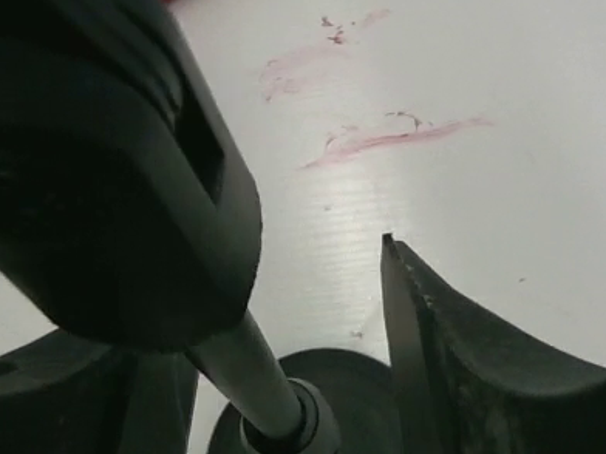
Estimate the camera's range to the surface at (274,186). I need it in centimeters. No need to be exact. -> 34 cm
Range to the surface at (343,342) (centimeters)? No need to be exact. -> 31 cm
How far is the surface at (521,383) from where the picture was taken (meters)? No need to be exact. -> 0.07 m
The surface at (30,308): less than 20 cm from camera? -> no
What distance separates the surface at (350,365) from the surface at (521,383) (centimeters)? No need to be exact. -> 23 cm
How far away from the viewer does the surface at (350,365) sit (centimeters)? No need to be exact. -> 29 cm
